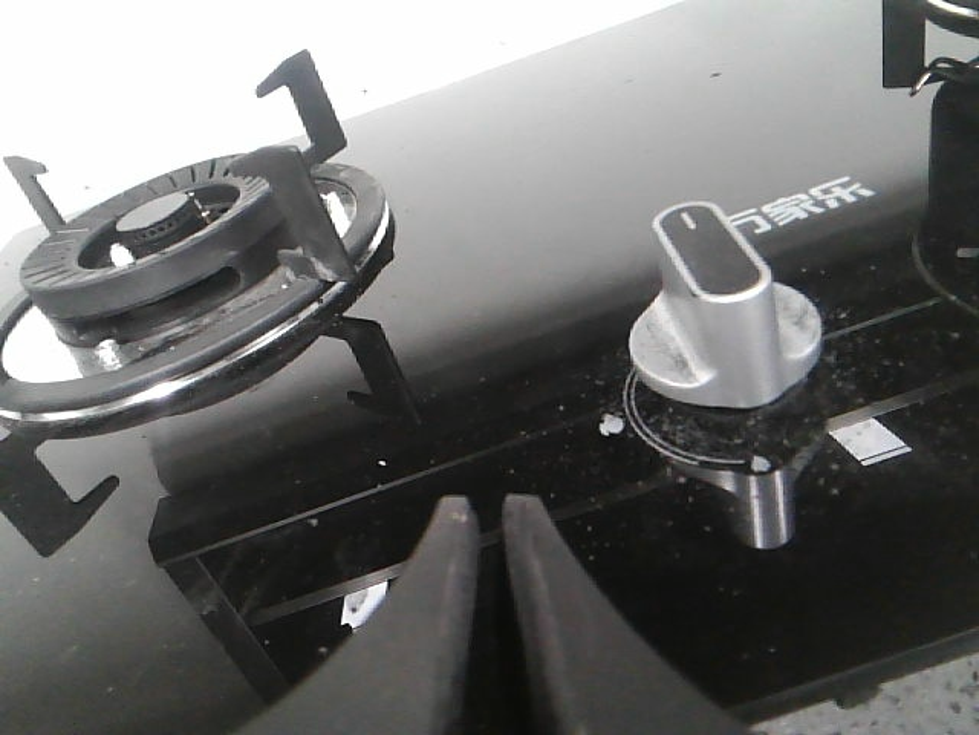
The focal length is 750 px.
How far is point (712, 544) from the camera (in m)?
0.153
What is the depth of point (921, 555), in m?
0.138
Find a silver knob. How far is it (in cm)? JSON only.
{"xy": [725, 337], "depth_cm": 15.6}
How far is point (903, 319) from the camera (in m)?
0.188
